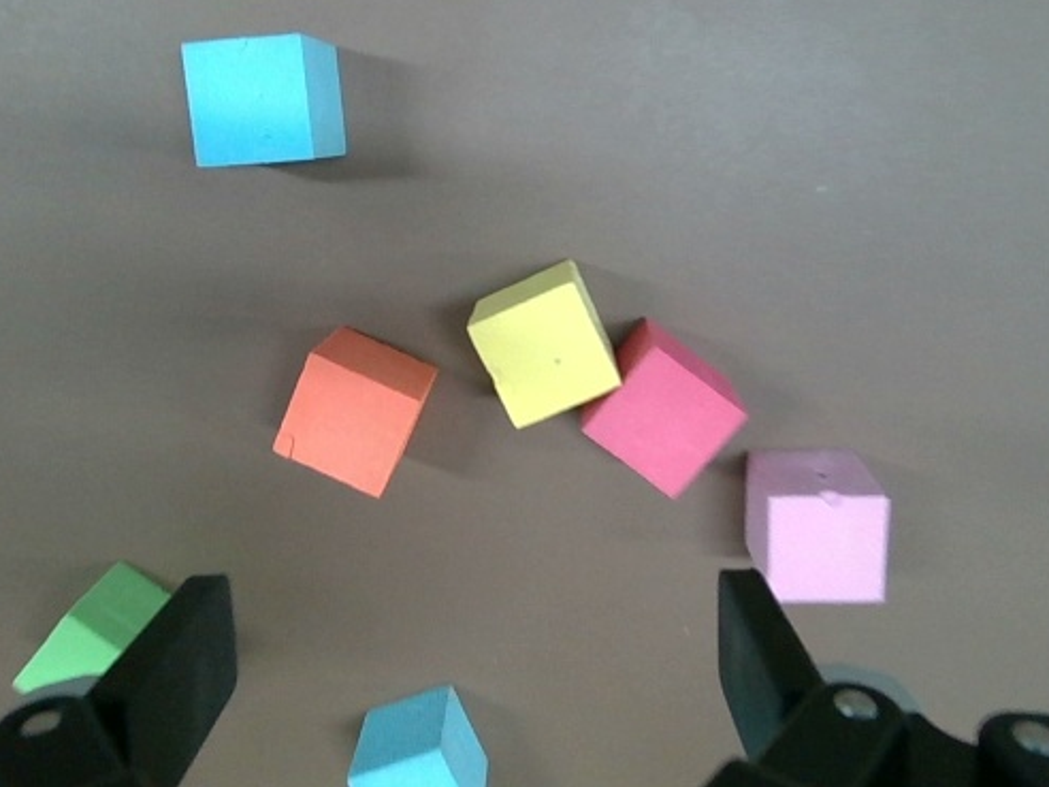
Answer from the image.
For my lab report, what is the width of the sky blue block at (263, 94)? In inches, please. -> 2.9 in.
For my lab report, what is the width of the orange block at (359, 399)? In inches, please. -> 2.5 in.
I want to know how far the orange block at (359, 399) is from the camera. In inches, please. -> 16.6 in.
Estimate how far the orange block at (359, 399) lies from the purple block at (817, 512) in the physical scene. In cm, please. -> 24.0 cm.
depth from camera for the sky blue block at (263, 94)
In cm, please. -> 39.2 cm.
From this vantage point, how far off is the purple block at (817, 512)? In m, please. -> 0.417 m.
